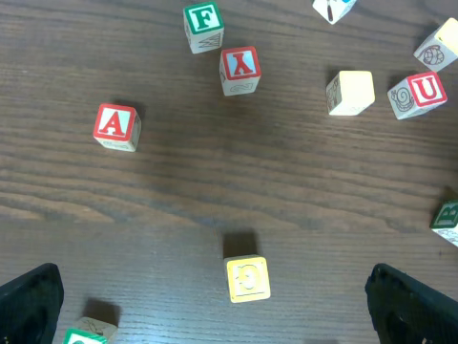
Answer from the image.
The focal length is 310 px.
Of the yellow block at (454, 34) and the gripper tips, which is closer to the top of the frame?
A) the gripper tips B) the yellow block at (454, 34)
B

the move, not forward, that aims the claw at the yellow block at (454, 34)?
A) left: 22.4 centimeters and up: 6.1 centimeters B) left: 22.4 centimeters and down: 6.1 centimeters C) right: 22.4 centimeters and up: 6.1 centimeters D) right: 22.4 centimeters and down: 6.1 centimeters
C

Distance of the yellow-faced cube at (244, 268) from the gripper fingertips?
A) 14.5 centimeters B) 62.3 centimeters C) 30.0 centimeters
A

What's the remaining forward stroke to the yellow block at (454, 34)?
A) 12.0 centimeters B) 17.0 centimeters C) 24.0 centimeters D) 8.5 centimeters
C

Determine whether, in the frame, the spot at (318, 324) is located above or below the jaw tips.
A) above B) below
B

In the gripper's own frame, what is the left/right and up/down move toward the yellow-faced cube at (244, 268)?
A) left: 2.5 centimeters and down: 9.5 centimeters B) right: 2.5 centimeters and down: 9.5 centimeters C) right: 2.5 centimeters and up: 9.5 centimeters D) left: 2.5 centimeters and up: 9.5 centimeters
B

